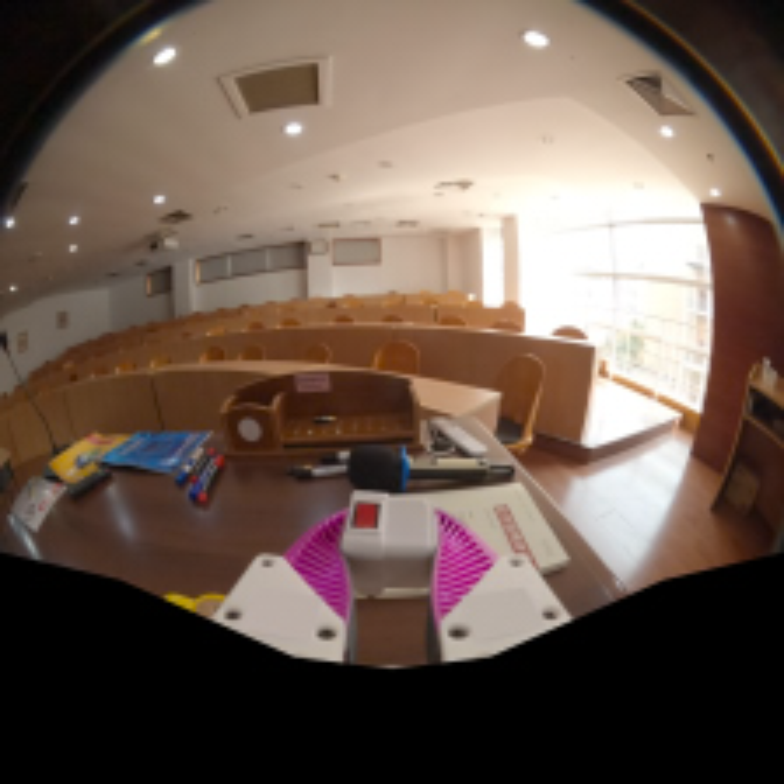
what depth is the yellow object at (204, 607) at 196 mm.
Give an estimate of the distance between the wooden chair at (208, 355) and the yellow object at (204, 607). 3485 mm.
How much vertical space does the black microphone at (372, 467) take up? 63 mm.
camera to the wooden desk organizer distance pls 616 mm.
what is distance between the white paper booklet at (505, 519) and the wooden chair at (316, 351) 2533 mm.
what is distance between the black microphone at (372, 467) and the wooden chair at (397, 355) 2172 mm.
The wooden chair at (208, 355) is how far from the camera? 3036 mm.
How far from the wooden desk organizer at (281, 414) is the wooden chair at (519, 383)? 1695 mm.
